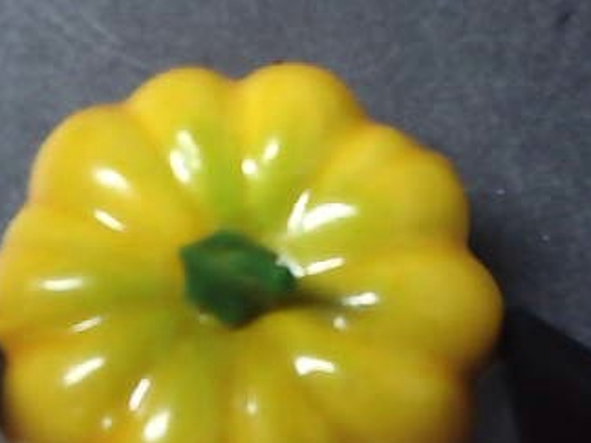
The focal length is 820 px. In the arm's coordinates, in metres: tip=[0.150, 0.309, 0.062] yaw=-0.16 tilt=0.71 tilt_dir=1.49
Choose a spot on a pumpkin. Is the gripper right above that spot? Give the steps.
Pumpkin: at (238, 312)
Going straight down, the gripper lands at: (249, 340)
Gap right in the picture ≈ 0.000 m
Gap up in the picture ≈ 0.001 m
Picture right, in the arm's axes = (cos(yaw), sin(yaw)) = (cos(-0.16), sin(-0.16)) = (0.987, -0.159)
Picture up, in the arm's axes = (-sin(yaw), cos(yaw)) = (0.159, 0.987)
Move = gap right × picture right + gap up × picture up = 0.000 × (0.987, -0.159) + 0.001 × (0.159, 0.987) = (0.000, 0.001) m
Target = tip + move = (0.150, 0.309) + (0.000, 0.001) = (0.150, 0.310) m
Length of the move = √(0.000² + 0.001²) = 0.001 m
Lined up (within 0.02 m)? 0.001 < 0.02, so yes
